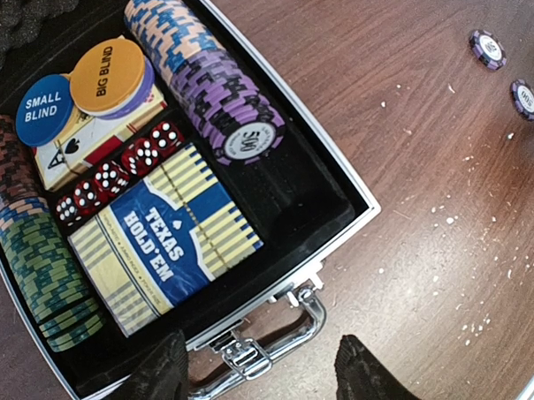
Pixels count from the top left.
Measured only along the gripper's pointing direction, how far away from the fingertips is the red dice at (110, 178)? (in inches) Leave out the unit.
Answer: 3.2
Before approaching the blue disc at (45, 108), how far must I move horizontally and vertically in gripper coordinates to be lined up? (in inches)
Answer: left 5.3, up 3.0
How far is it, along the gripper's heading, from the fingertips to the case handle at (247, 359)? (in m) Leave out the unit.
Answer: 0.031
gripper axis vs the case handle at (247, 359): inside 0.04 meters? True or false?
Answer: False
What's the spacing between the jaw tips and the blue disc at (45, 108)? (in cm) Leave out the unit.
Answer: 18.0
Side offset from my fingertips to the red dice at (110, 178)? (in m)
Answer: left 0.085
